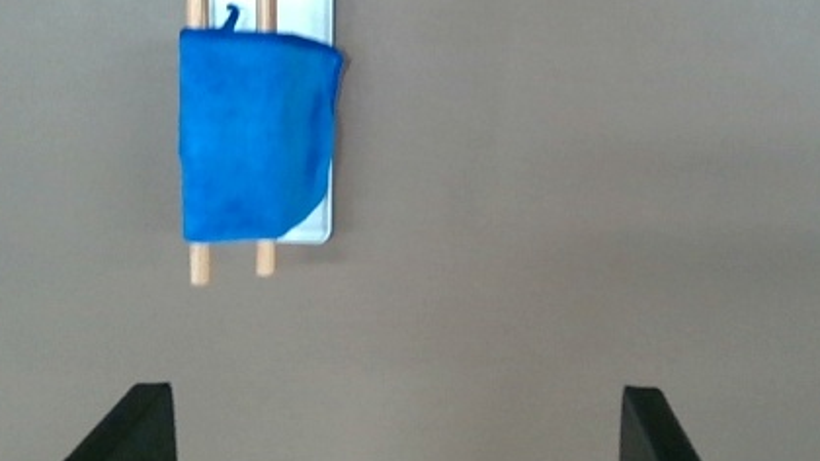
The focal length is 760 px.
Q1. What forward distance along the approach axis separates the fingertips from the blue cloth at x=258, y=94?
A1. Estimated 38.5 cm.

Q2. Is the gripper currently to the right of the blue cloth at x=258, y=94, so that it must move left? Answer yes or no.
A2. Yes.

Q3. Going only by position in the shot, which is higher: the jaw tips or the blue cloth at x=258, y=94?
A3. The blue cloth at x=258, y=94 is higher in the shot.

